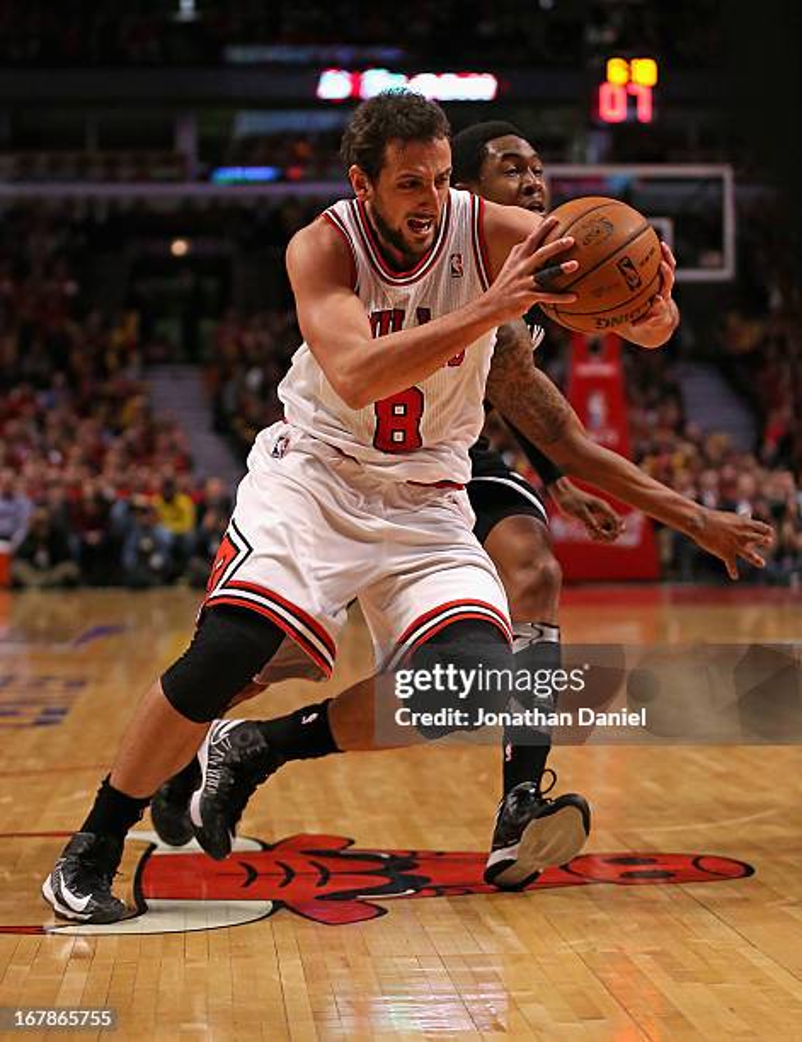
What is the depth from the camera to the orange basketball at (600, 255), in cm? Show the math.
Edges: (601, 196), (601, 333)
Physical size parallel to the image plane ≈ 31.2 cm
Size in the image = 333 − 196 = 137 px
Focal length ≈ 1640 px
Depth = focal length × physical size / size in the image = 1640 × 31.2 / 137 = 373.5 cm
